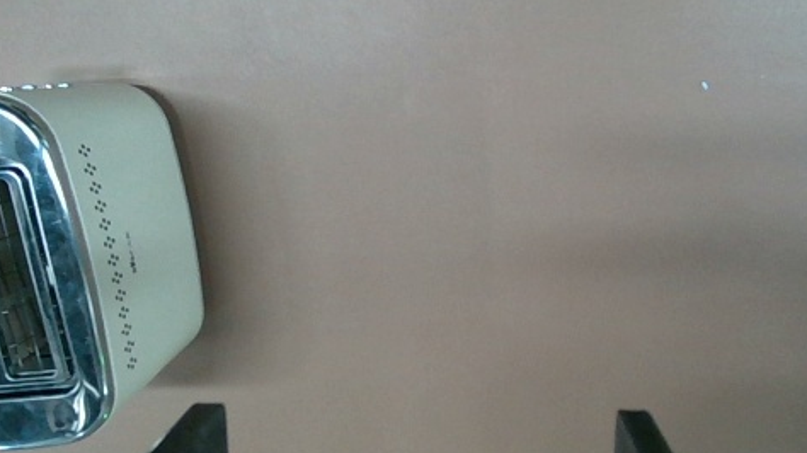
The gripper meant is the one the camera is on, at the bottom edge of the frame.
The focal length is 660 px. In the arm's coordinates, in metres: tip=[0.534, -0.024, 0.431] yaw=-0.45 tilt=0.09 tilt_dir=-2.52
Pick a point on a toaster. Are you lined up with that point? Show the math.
Toaster: pixel (51, 181)
Where the gripper would land: (471, 186)
Offset right in the picture ≈ -0.266 m
Offset up in the picture ≈ 0.035 m
Picture right, in the arm's axes = (cos(yaw), sin(yaw)) = (cos(-0.45), sin(-0.45)) = (0.900, -0.435)
Picture up, in the arm's axes = (-sin(yaw), cos(yaw)) = (0.435, 0.900)
Move = offset right × picture right + offset up × picture up = -0.266 × (0.900, -0.435) + 0.035 × (0.435, 0.900) = (-0.224, 0.147) m
Goal = tip + move = (0.534, -0.024) + (-0.224, 0.147) = (0.310, 0.123) m
Distance to move = √((-0.224)² + 0.147²) = 0.268 m
Lined up (within 0.02 m)? 0.268 ≥ 0.02, so no
